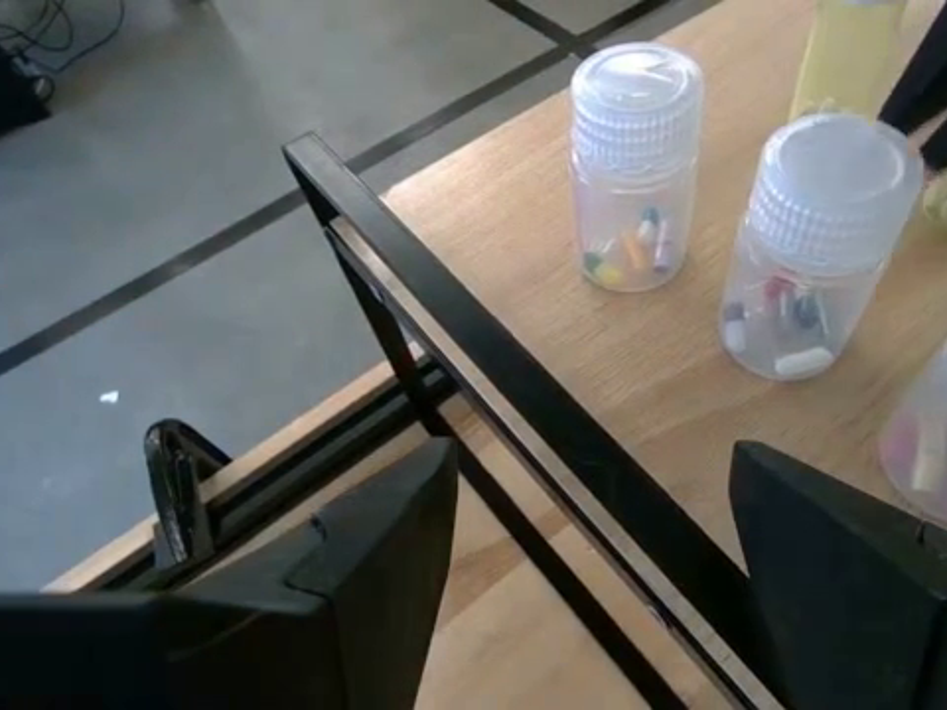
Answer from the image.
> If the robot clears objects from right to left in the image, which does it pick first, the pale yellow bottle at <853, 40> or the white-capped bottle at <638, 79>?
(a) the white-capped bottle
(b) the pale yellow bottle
b
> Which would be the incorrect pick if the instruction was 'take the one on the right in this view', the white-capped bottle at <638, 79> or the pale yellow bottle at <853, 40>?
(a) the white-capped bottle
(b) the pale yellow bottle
a
